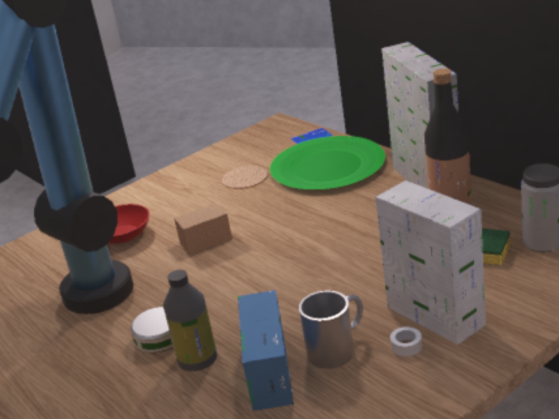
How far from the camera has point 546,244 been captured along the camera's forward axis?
59.57 inches

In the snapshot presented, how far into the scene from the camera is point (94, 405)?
1.35 meters

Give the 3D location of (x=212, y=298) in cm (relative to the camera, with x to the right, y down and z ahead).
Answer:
(-11.8, 15.6, 155.4)

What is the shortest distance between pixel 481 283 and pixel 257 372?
0.36m

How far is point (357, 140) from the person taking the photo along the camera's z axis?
1.99 m

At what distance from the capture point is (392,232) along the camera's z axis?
1359mm

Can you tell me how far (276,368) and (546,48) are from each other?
3.143 feet

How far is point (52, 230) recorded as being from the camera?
1509 mm

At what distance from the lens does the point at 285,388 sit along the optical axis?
4.166 ft

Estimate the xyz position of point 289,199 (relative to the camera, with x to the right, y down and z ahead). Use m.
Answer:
(0.020, -0.022, 1.828)

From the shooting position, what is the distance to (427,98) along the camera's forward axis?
1.59m

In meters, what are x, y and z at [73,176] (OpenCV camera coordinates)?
(-0.344, -0.055, 1.470)

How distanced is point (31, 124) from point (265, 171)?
638mm

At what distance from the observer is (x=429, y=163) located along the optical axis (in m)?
1.58

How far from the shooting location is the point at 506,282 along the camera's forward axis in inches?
57.82
